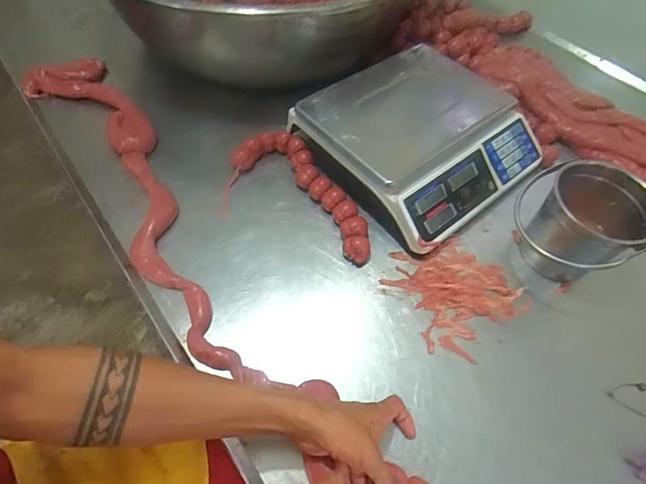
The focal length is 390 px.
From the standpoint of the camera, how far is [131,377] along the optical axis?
31.4cm

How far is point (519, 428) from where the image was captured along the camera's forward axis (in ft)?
1.562

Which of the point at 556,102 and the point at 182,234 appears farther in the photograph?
the point at 556,102

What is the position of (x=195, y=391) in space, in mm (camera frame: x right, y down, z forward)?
(-112, 131, 338)

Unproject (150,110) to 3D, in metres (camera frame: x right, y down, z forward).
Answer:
(-0.377, -0.288, 0.843)

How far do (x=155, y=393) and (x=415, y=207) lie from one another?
403mm

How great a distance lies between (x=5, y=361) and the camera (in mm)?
281

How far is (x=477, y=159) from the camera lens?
61.8cm

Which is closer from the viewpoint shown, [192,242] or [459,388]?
[459,388]

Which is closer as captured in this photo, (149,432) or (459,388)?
(149,432)

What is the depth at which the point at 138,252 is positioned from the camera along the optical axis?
0.552 meters

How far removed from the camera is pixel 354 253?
56.8cm

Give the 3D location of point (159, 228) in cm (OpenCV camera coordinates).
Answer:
(-24.6, -2.1, 58.1)

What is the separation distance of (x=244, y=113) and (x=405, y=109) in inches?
14.91

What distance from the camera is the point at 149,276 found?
1.776 ft

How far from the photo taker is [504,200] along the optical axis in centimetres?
67.4

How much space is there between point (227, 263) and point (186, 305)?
90mm

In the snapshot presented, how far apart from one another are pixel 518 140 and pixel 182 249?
0.585 metres

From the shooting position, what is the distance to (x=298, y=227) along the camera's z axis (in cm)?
61.2

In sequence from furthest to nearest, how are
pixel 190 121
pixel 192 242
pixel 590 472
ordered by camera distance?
pixel 190 121 → pixel 192 242 → pixel 590 472

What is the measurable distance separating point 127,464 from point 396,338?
0.345 meters

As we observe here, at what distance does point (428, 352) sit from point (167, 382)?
331mm

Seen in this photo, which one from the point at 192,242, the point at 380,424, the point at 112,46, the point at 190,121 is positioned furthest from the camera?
the point at 112,46
